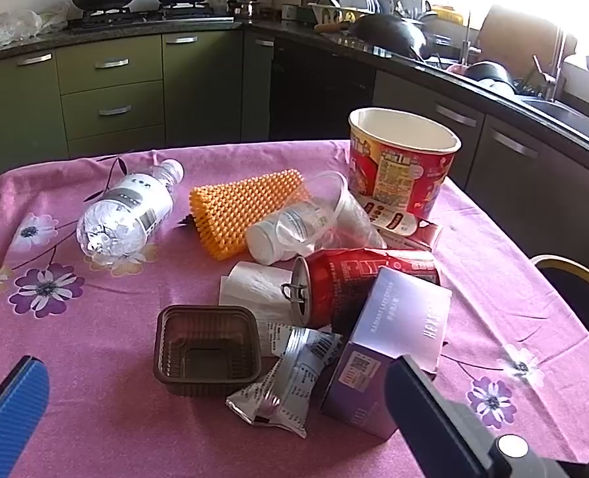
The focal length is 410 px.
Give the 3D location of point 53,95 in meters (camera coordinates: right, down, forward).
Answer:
(-0.976, -0.617, 1.395)

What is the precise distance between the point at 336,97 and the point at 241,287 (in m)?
1.15

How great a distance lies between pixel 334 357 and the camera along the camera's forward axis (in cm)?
25.6

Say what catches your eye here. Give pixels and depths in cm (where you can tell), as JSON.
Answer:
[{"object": "upright noodle tub", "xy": [402, 168], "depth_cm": 40.2}, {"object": "clear cup", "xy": [326, 217]}, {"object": "orange mesh sleeve", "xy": [247, 211]}, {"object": "paper roll", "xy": [254, 287], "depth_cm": 33.0}, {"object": "red can", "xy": [359, 287]}, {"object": "lilac box", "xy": [392, 349]}]

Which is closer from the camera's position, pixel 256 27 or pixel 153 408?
pixel 153 408

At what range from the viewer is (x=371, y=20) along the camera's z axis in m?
1.20

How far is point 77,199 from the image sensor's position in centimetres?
43.3

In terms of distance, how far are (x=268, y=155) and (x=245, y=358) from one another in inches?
12.80

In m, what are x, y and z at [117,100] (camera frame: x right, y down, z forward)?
(-0.748, -0.615, 1.575)

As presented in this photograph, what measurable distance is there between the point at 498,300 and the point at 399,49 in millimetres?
1038

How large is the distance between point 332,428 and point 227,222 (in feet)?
0.68

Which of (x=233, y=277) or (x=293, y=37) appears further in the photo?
(x=293, y=37)

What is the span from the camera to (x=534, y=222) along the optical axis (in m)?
0.83

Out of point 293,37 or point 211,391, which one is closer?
point 211,391

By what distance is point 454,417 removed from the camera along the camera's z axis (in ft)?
0.27

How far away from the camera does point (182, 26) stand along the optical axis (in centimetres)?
155.8

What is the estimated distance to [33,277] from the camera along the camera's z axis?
319 millimetres

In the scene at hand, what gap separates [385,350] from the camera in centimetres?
21.0
